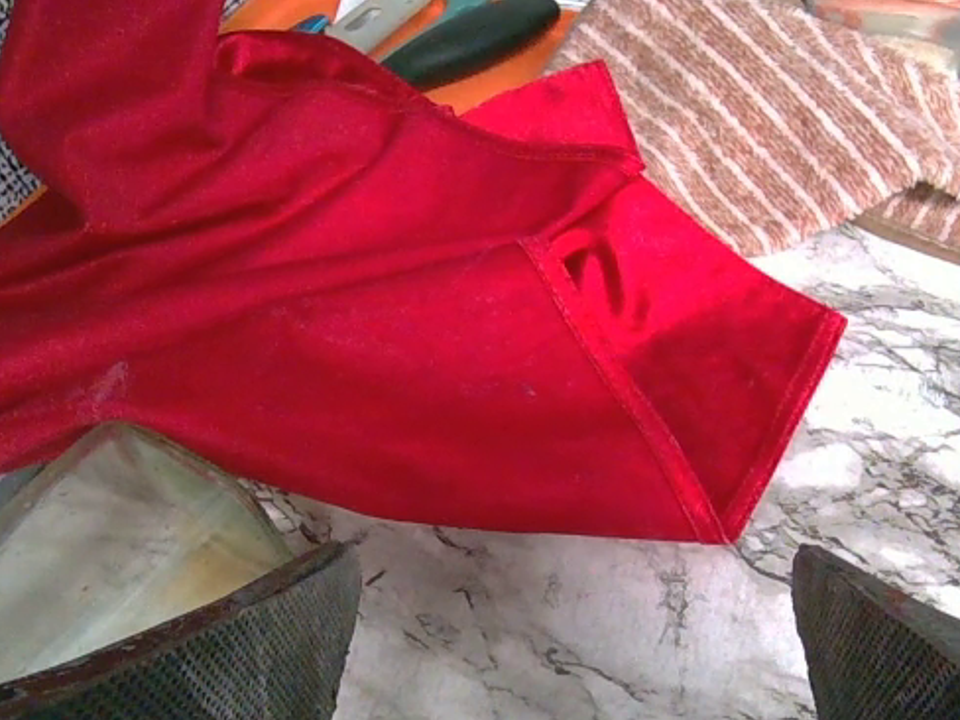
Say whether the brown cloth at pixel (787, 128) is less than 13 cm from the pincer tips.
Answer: No.
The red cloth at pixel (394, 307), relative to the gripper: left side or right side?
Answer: left
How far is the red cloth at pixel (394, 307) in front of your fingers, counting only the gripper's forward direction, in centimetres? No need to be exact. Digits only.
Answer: 10
